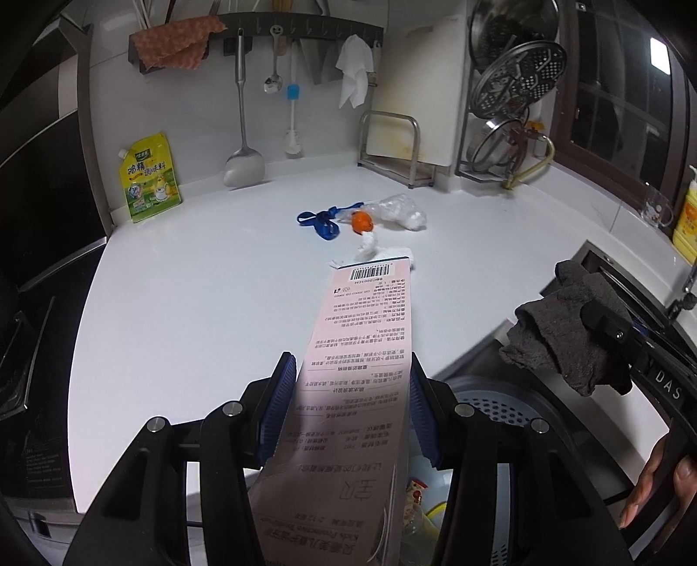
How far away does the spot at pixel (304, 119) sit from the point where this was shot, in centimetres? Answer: 55.3 centimetres
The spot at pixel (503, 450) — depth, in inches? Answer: 2.4 inches
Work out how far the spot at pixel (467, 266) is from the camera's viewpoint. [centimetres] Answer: 34.1 centimetres
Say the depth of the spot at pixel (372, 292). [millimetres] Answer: 168 millimetres
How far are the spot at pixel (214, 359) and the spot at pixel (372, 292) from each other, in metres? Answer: 0.154 metres
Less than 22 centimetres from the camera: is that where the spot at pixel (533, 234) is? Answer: No
